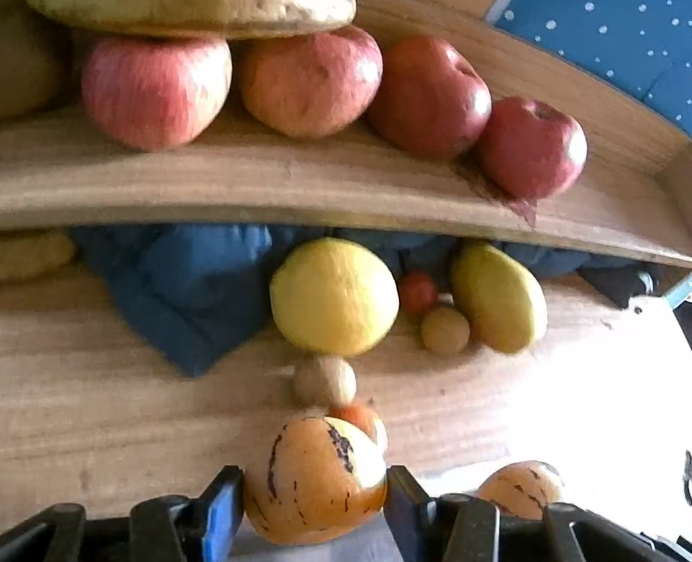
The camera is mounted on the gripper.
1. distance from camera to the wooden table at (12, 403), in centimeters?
17.5
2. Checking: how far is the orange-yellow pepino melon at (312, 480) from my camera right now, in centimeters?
11.9
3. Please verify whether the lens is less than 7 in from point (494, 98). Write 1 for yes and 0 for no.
0
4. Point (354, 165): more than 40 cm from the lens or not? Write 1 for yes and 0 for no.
0
